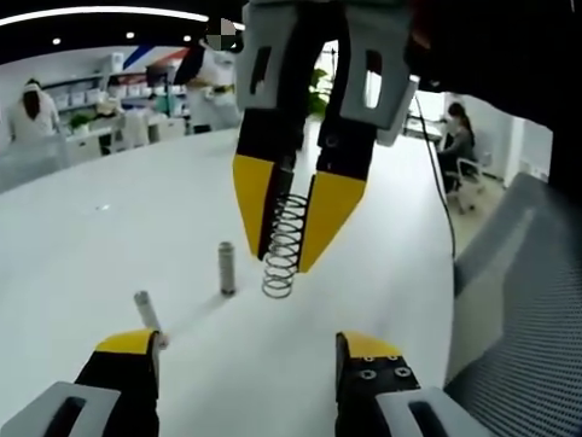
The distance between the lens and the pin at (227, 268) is 0.234 m.
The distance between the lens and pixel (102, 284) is 0.226 m.
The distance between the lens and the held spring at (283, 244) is 0.121 m.
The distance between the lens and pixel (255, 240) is 0.121 m.
